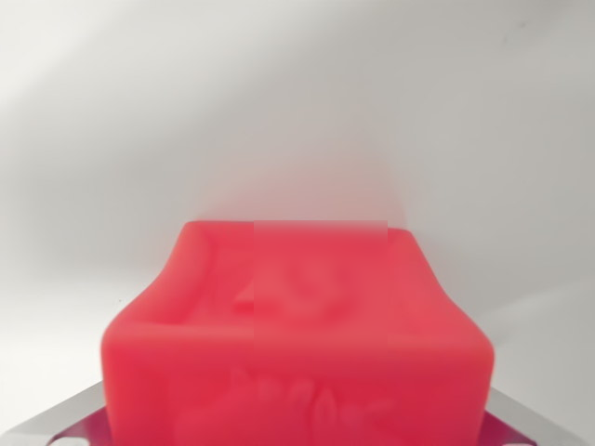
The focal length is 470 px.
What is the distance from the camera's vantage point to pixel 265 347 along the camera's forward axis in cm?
6.5

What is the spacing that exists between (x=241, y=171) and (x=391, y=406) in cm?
6.2

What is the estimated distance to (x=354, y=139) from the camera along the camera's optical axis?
0.10 m

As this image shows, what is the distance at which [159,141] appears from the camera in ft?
0.34

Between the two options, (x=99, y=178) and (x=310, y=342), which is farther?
(x=99, y=178)

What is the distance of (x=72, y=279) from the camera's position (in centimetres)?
11.4

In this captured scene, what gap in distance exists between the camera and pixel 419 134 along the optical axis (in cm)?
10.4

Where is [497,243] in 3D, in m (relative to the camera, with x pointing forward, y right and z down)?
(0.112, 0.047, 0.006)

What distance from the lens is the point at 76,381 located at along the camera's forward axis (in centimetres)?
12.2

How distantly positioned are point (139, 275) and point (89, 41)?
5.5 centimetres

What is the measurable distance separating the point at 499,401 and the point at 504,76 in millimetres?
68

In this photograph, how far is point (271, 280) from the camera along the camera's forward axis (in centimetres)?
8.5

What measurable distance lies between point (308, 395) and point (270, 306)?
16 millimetres

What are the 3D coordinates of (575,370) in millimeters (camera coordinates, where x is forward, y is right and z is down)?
(122, 73, 41)

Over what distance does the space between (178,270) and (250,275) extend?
0.01 metres

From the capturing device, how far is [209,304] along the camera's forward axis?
78 millimetres

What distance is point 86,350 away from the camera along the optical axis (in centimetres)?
11.9

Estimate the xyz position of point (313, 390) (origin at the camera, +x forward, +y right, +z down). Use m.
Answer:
(0.067, 0.001, 0.025)

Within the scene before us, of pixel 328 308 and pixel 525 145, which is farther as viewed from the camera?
pixel 525 145

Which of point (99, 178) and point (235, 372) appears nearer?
point (235, 372)

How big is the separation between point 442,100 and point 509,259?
0.141 feet
